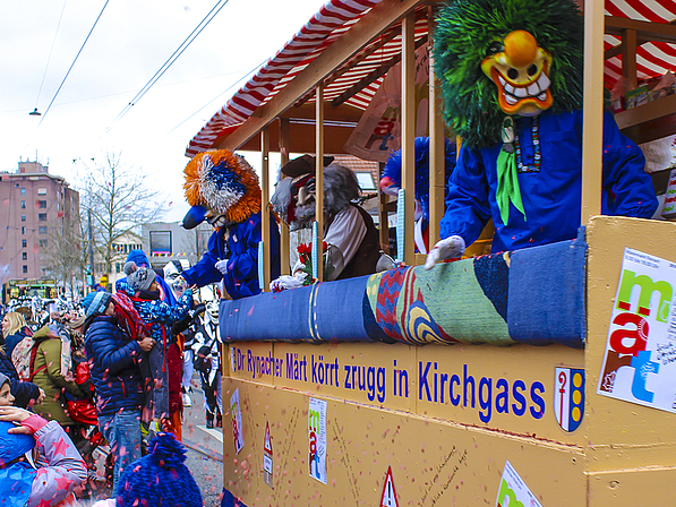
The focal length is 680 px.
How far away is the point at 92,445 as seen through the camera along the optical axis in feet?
23.2

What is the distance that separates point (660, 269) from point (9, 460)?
10.0ft

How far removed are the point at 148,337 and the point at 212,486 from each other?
1.97 metres

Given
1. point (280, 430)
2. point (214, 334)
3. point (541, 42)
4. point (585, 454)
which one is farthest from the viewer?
point (214, 334)

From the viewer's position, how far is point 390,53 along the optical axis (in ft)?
15.8

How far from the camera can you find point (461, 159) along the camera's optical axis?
2895 millimetres

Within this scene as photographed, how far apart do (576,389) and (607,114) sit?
1136mm

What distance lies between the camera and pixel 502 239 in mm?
2772

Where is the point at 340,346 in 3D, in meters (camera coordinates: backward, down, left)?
(-3.72, 0.51, -0.01)

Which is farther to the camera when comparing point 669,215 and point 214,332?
point 214,332

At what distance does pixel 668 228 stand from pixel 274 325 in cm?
310

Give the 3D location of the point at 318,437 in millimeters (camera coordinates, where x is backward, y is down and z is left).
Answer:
(-3843, 1043, 109)

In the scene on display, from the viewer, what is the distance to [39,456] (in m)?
3.57

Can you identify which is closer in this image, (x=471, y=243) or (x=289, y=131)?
(x=471, y=243)

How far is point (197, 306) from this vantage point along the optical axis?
798 centimetres

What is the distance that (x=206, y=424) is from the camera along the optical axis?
1016 cm

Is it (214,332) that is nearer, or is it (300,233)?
(300,233)

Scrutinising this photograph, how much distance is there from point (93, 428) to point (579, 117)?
253 inches

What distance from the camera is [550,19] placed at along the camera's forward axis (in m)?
2.60

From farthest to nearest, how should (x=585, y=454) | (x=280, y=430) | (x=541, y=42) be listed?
(x=280, y=430) > (x=541, y=42) > (x=585, y=454)

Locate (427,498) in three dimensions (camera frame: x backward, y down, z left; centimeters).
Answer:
(-273, 99, -36)

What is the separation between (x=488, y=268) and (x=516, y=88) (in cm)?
74

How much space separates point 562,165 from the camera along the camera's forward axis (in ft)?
8.35
